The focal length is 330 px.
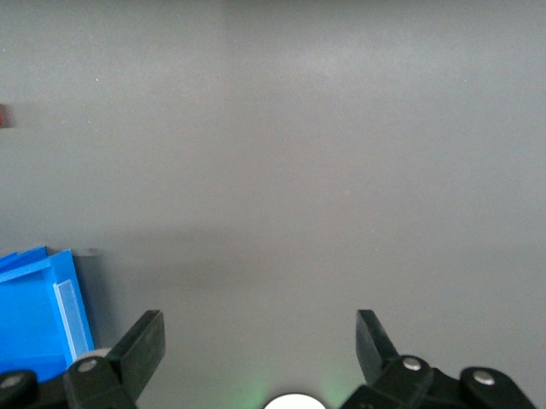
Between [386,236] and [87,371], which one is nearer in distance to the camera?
[87,371]

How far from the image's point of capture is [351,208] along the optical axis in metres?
0.587

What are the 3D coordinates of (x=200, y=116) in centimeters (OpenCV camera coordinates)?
(-12.5, -14.9, 54.8)

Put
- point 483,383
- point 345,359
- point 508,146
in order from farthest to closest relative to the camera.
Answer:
1. point 345,359
2. point 508,146
3. point 483,383

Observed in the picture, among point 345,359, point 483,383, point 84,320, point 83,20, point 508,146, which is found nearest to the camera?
point 483,383

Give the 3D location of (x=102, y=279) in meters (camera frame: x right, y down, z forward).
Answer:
(-0.325, 0.140, 0.618)

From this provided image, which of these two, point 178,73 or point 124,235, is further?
point 124,235

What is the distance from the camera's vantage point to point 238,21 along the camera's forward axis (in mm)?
514

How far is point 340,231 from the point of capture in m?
0.597

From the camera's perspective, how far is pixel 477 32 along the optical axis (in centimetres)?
51.8

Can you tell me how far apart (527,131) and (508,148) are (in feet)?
0.132

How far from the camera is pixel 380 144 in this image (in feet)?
1.836

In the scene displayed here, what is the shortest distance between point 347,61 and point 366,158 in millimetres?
160

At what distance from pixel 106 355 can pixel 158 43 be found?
0.527m

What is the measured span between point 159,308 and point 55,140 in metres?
0.353

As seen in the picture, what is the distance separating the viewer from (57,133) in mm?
555

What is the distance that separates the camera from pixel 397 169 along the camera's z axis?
1.869ft

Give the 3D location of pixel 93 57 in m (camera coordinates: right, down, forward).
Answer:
(-0.293, -0.239, 0.526)

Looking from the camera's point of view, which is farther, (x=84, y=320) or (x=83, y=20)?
(x=84, y=320)

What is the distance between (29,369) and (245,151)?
0.582m

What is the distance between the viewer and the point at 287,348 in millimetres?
655

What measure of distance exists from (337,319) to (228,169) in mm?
354

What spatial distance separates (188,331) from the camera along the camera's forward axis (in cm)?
64.6
